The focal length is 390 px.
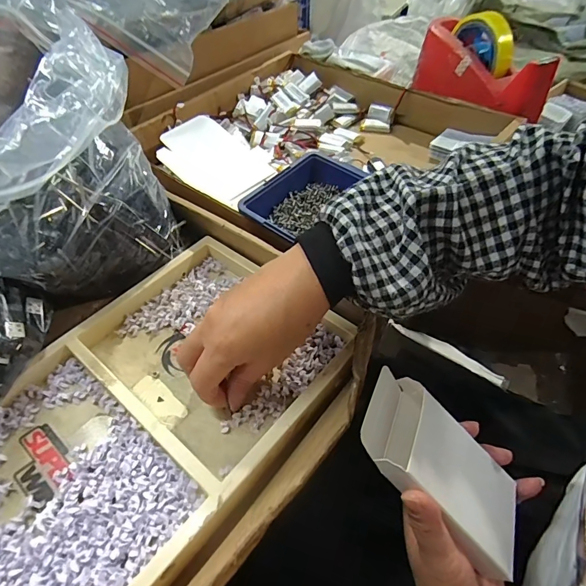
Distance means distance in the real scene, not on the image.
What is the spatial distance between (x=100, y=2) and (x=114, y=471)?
506 millimetres

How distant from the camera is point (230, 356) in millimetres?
252

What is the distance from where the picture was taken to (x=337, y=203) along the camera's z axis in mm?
256

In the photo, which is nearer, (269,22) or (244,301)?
(244,301)

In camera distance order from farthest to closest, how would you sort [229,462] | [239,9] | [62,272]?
1. [239,9]
2. [62,272]
3. [229,462]

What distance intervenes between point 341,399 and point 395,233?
124 millimetres

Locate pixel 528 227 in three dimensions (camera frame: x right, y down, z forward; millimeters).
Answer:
(149, -41, 257)

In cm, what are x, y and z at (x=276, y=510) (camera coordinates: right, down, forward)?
(-1.1, 13.1, 23.3)

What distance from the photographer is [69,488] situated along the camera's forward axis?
0.830ft

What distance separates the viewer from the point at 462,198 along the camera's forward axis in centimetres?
25.8

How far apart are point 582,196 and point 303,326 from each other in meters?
0.19

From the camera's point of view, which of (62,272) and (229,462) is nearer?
(229,462)

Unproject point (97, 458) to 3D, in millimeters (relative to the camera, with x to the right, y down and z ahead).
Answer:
(-138, 117, 268)

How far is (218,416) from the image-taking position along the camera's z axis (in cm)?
29.3

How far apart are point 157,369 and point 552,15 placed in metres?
1.69

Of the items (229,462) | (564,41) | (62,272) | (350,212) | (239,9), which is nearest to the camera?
(350,212)

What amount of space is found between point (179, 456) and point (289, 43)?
0.66 meters

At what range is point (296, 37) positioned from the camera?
671mm

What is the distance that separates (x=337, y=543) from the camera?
1.505 ft

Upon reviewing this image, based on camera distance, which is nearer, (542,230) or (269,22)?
(542,230)

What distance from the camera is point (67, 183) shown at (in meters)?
0.30

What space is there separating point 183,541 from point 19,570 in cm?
9.9

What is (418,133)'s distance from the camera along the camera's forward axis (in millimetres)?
572
